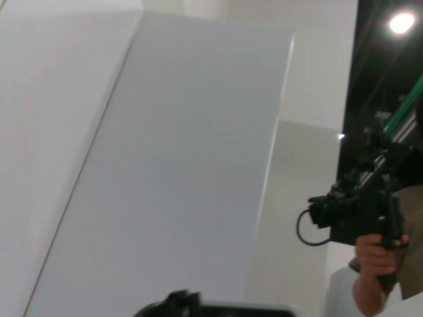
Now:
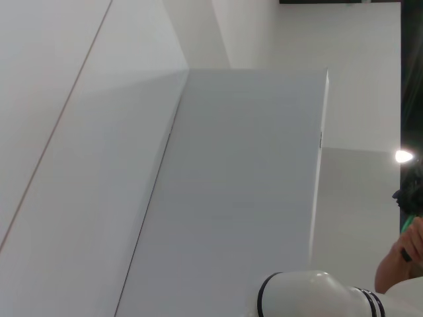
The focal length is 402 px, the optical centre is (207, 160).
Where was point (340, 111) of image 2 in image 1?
[291, 84]
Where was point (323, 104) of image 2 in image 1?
[286, 68]
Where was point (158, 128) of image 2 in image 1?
[105, 72]
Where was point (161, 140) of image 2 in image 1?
[106, 86]
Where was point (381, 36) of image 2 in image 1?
[338, 12]
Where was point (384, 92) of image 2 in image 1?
[335, 69]
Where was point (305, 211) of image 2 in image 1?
[256, 178]
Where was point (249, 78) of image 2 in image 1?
[210, 30]
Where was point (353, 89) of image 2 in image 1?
[305, 62]
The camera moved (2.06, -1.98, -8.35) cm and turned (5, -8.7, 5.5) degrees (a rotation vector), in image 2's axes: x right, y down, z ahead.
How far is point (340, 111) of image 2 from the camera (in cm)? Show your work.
Match in image 1: (291, 84)
Lens distortion: small
Without the rotation = (291, 84) rotated by (-5, 8.7, -5.5) degrees = (349, 106)
Parallax in x = 349 − 340 = 9 px, too small to triangulate
Depth ≈ 224.7 cm
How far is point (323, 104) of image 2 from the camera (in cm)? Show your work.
Match in image 1: (286, 68)
Lens distortion: small
Without the rotation = (286, 68) rotated by (-5, 8.7, -5.5) degrees = (342, 91)
Parallax in x = 342 − 323 = 19 px
Pixels from centre = 342 − 207 = 135 px
Depth = (focal length × move right − pixels from centre × move ahead) ÷ parallax = (402 × 2.06 − 135 × (-8.35)) ÷ 19 = (828.12 − (-1127.25)) ÷ 19 = 1955.37 ÷ 19 = 102.9 cm
